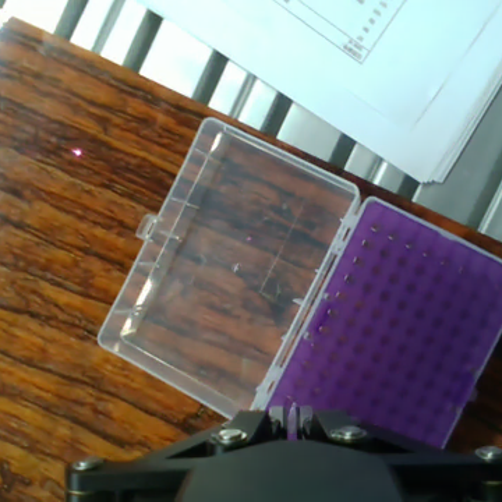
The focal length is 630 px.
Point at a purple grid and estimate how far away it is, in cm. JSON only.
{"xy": [407, 320], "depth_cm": 28.9}
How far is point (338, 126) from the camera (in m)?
0.332
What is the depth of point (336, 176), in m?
0.334
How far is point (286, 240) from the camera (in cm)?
33.1
